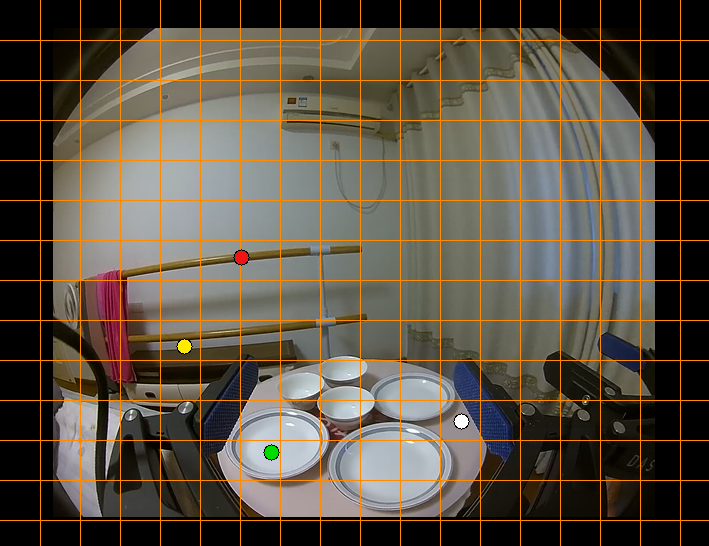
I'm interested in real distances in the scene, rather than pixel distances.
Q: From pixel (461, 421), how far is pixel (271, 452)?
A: 37.8 centimeters
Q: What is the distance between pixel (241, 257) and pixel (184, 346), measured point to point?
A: 91.6 centimeters
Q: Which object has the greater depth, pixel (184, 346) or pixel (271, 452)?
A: Pixel (184, 346)
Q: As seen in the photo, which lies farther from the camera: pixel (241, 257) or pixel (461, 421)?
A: Pixel (241, 257)
